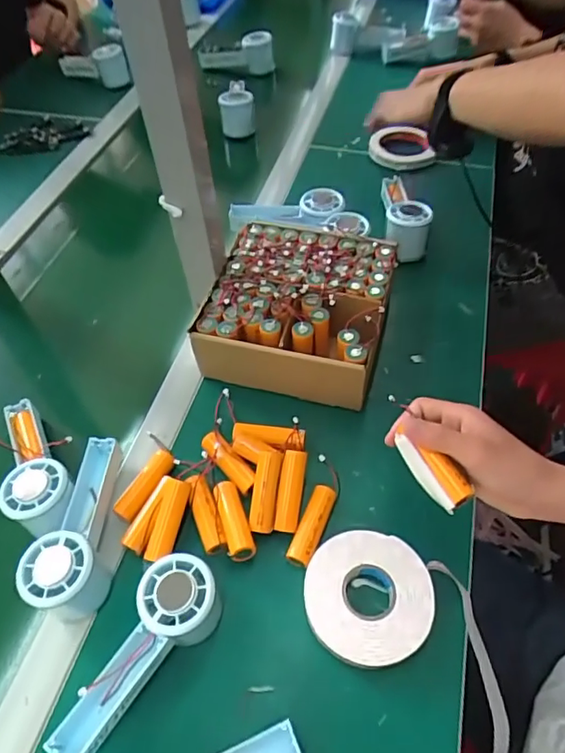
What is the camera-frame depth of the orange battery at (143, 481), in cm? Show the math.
Edges: (170, 452), (119, 517)
Real size across the line of sight: about 7.6 cm
Size in the image = sqrt((170 - 119)^2 + (517 - 452)^2) = 83 px
Focal length: about 520 px
Distance from the camera = focal length * real size / size in the image = 520 * 7.6 / 83 = 47.6 cm
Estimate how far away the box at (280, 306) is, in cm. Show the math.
Edges: (193, 320), (376, 360)
Real size across the line of sight: about 21.0 cm
Size in the image = sqrt((376 - 193)^2 + (360 - 320)^2) = 187 px
Distance from the camera = focal length * real size / size in the image = 520 * 21.0 / 187 = 58.4 cm
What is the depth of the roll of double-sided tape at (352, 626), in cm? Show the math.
Edges: (368, 530), (368, 669)
Real size across the line of sight: about 11.4 cm
Size in the image = 669 - 530 = 139 px
Distance from the camera = focal length * real size / size in the image = 520 * 11.4 / 139 = 42.6 cm
